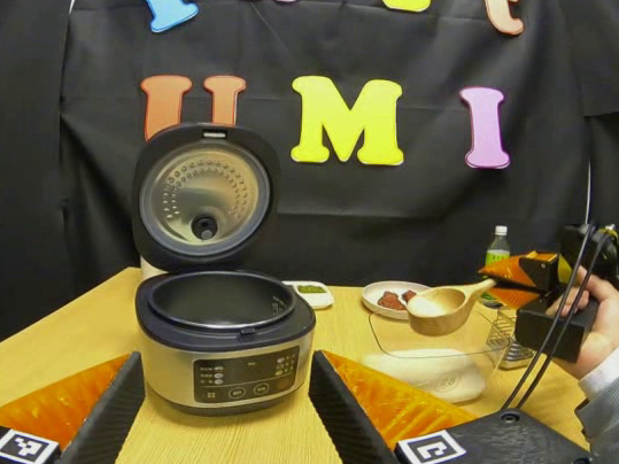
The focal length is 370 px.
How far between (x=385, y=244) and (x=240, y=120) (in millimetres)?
609

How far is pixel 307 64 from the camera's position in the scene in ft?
3.297

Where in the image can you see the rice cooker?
(223,334)

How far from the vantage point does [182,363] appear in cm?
35.3

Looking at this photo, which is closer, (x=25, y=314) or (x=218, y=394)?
(x=218, y=394)

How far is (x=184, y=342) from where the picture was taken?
1.154 feet

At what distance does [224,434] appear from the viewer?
36.2 cm

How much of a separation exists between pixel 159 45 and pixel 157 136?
30.54 inches

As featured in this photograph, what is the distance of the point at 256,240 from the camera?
551 millimetres

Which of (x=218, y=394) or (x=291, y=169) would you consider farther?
(x=291, y=169)

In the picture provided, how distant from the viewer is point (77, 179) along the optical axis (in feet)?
3.082

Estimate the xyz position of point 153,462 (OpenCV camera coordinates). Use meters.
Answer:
(-0.146, 0.287, 0.292)

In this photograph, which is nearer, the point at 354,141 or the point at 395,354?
the point at 395,354

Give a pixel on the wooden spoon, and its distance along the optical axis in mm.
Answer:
[446,307], 459 mm

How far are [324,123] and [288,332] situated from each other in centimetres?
81.1

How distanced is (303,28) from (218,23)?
26.9 centimetres

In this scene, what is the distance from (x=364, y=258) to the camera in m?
1.118

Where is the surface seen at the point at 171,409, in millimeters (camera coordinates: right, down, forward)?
(-162, 265, 396)

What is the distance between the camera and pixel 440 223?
3.692ft
